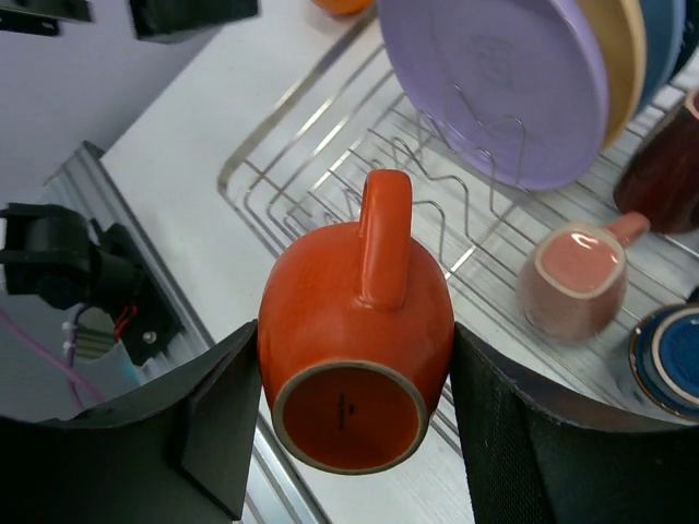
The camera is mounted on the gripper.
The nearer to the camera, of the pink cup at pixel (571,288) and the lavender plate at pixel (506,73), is the pink cup.
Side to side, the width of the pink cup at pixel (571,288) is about six centimetres.
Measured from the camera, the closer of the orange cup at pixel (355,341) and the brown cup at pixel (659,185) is the orange cup.
